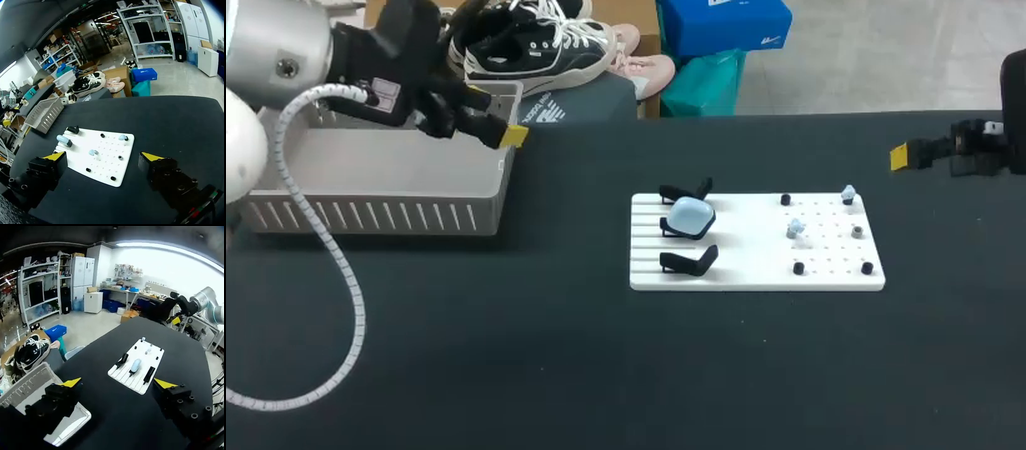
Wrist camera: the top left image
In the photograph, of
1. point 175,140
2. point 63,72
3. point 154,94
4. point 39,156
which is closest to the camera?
point 175,140

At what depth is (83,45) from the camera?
9.882 ft

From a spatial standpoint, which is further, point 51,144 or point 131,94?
point 131,94

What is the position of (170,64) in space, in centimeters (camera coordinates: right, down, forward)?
(154.4, -126.2, 203.9)

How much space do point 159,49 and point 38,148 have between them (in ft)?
10.735

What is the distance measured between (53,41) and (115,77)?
3449mm

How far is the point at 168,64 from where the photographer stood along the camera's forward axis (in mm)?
2020

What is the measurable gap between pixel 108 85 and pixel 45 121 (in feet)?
2.114

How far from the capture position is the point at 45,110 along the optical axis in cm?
68.6

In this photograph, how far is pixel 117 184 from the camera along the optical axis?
19.7cm

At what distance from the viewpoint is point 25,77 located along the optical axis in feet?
10.270

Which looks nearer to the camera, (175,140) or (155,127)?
(175,140)

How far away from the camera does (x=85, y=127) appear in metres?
0.384

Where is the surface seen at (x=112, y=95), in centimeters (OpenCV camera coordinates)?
(0.3, -15.9, 90.9)

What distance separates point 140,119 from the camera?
324 millimetres

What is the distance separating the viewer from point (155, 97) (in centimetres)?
37.0

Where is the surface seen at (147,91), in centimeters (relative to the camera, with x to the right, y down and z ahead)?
(49.7, -28.3, 128.6)

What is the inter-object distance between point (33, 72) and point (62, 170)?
18.204ft

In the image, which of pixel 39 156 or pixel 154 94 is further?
pixel 154 94

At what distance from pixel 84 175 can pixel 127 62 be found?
169.6 centimetres

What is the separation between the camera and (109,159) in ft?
0.829

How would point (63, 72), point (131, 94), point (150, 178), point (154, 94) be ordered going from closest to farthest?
1. point (150, 178)
2. point (131, 94)
3. point (154, 94)
4. point (63, 72)

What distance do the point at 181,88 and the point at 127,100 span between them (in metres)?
1.519
